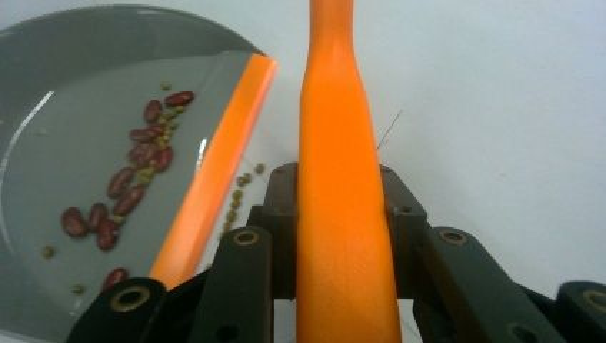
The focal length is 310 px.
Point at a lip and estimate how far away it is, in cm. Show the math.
Position in the image: (215, 172)
Opposite edges: (199, 164), (232, 179)
Span in pixels = √((232 - 199)² + (179 - 164)²) = 36 px
Physical span ≈ 2.0 cm
Distance from the camera = focal length × physical span / span in pixels = 310 × 2.0 / 36 = 17.2 cm
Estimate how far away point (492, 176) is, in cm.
15.3
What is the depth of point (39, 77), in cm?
21.3
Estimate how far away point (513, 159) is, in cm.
15.7
